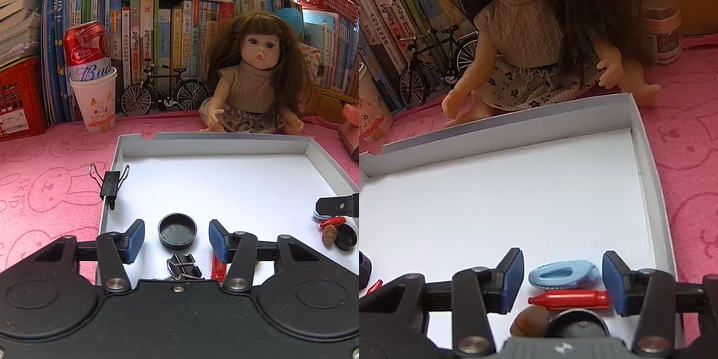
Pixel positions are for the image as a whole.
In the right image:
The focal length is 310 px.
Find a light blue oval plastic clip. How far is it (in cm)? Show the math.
Location: (562, 274)
Opposite edges: (562, 261), (565, 289)
Span in the image = √((565 − 562)² + (289 − 261)²) = 28 px
Physical span ≈ 1.6 cm
Depth = focal length × physical span ÷ span in the image = 310 × 1.6 ÷ 28 = 17.7 cm
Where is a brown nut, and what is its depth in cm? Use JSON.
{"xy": [530, 323], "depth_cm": 14.9}
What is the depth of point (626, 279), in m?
0.098
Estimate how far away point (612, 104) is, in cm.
23.9
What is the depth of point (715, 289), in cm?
7.8
